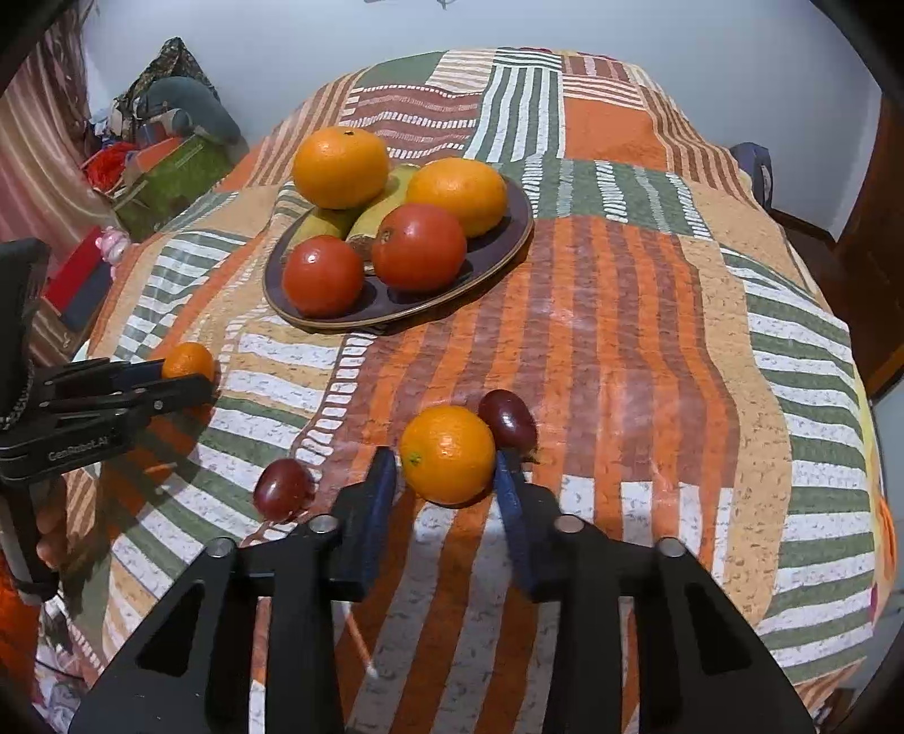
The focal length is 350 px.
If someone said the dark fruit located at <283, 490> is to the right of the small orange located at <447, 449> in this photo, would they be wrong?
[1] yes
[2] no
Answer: [1] yes
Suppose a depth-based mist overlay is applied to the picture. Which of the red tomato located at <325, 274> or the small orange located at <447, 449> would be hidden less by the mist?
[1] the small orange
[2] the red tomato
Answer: [1] the small orange
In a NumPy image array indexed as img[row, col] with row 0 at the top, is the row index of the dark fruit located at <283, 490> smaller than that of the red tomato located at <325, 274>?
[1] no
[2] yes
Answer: [1] no
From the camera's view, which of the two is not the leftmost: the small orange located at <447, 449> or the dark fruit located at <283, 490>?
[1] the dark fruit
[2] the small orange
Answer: [2] the small orange
